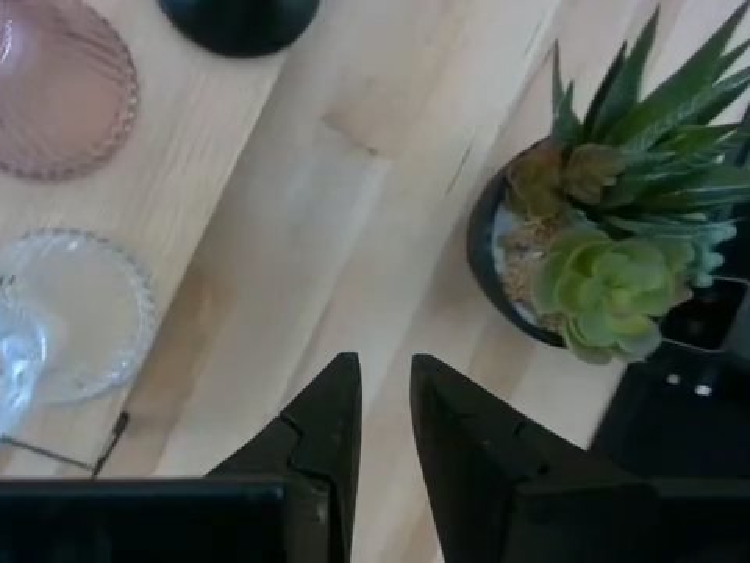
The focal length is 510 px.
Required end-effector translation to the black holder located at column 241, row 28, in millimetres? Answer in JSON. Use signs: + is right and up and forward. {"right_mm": -54, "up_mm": 85, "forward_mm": 144}
